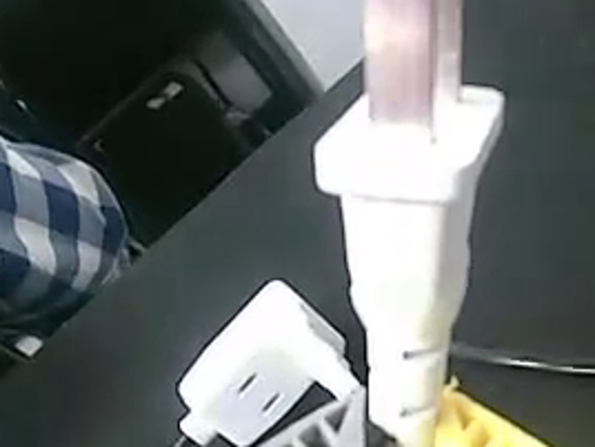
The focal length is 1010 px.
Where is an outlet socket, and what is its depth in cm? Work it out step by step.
Position in the image: (263, 376)
Edges: (202, 445), (324, 322)
Size in the image = sqrt((324 - 202)**2 + (445 - 322)**2) = 173 px
Real size ~ 5.4 cm
Depth = focal length * real size / size in the image = 1010 * 5.4 / 173 = 31.5 cm
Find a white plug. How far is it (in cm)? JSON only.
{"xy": [407, 225], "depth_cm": 10.6}
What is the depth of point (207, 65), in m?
1.604
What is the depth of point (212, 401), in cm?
30.9
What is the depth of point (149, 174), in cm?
157.2
